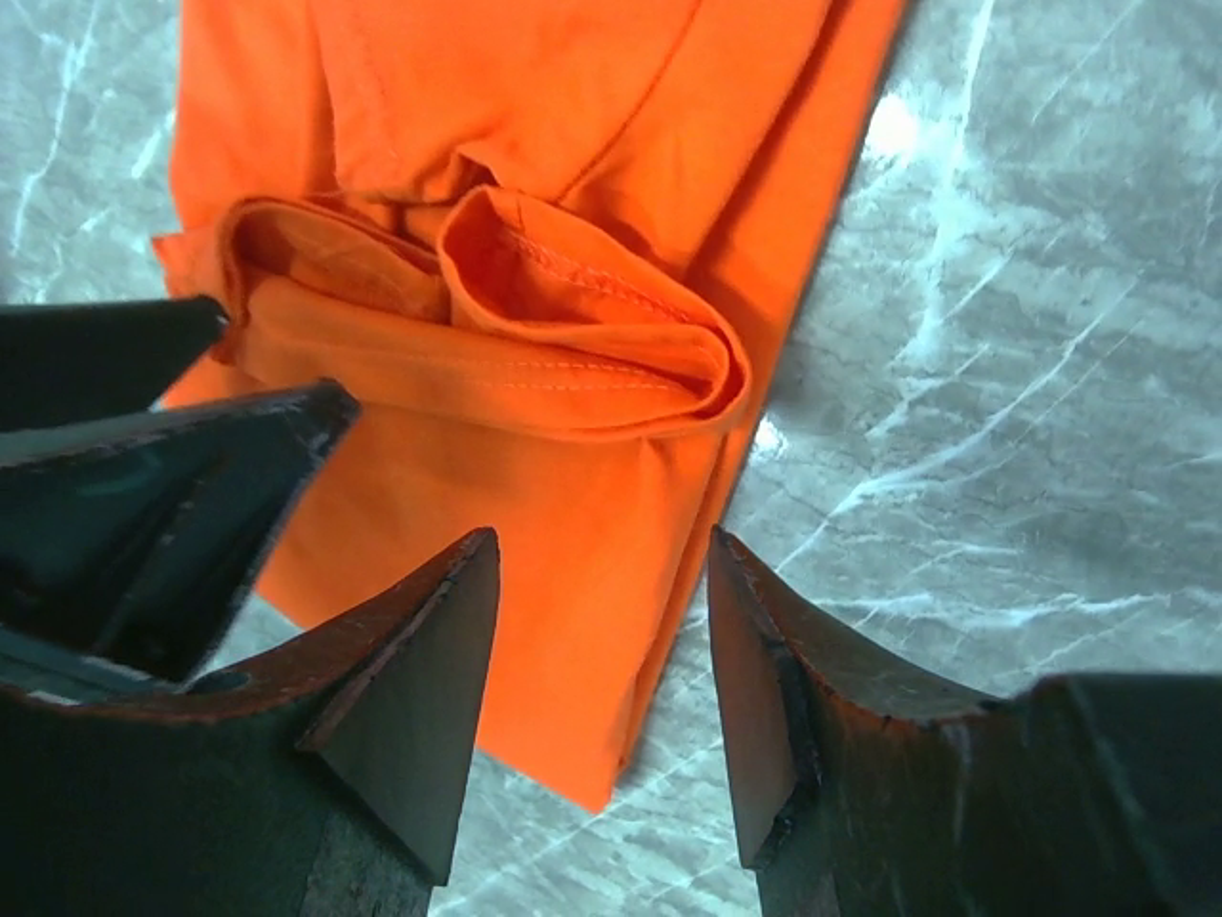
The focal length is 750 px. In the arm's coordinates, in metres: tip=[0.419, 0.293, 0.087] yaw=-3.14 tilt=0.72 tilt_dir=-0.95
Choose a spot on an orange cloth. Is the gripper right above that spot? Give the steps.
Orange cloth: pixel (531, 220)
Spot straight below the gripper: (705, 467)
Offset right in the image ≈ -0.037 m
Offset up in the image ≈ 0.062 m
Image right, in the arm's axes = (cos(yaw), sin(yaw)) = (cos(-3.14), sin(-3.14)) = (-1.000, -0.002)
Image up, in the arm's axes = (-sin(yaw), cos(yaw)) = (0.002, -1.000)
Move = offset right · image right + offset up · image up = -0.037 · (-1.000, -0.002) + 0.062 · (0.002, -1.000) = (0.037, -0.062) m
Target = tip + move = (0.419, 0.293) + (0.037, -0.062) = (0.456, 0.231) m
Distance to move = √(0.037² + (-0.062)²) = 0.072 m
Lined up (within 0.02 m)? 0.072 ≥ 0.02, so no
